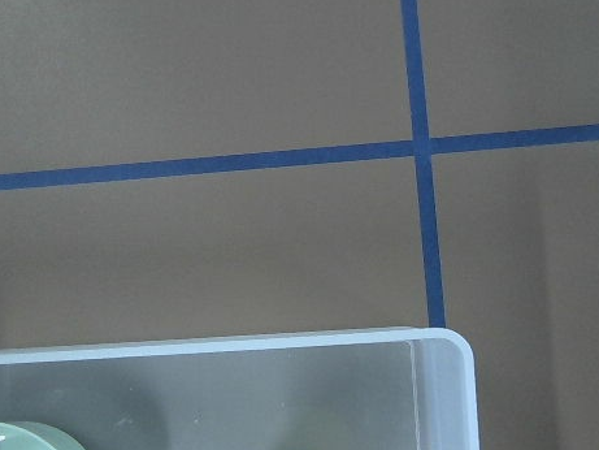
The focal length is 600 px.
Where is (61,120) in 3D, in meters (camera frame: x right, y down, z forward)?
(-0.149, -0.066, 0.389)

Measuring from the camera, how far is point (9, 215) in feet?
1.270

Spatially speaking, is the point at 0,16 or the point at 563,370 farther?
the point at 0,16

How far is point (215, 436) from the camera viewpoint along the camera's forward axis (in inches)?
14.38

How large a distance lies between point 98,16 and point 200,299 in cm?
19.1

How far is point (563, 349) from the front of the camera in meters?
0.352

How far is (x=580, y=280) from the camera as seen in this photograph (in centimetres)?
35.4

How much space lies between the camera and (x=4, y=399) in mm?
379

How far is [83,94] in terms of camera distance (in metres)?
0.389

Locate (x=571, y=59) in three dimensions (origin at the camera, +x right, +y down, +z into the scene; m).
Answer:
(0.166, -0.101, 0.364)

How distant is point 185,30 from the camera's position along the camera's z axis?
0.386m

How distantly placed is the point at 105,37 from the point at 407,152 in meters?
0.203

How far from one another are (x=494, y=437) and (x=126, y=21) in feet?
1.121

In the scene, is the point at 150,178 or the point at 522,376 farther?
the point at 150,178

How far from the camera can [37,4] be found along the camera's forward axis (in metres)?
0.396

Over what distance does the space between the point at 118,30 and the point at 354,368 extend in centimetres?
25.7

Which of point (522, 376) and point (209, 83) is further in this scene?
point (209, 83)
